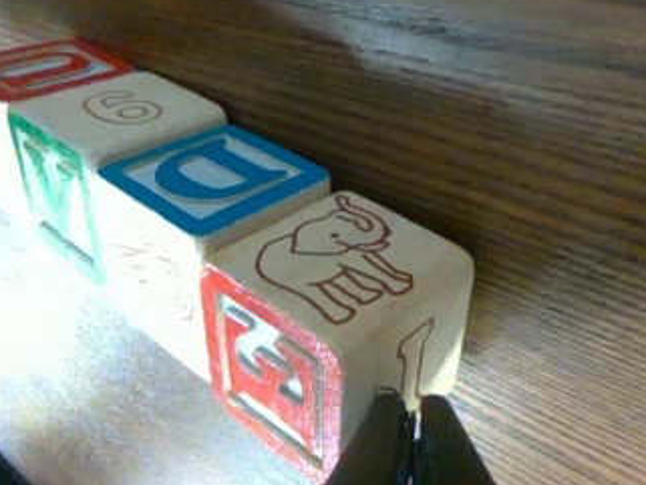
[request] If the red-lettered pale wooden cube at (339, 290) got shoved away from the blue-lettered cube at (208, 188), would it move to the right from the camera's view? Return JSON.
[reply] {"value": "yes"}
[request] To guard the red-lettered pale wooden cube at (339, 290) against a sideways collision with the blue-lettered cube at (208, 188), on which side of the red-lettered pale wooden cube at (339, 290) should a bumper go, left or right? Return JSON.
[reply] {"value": "left"}
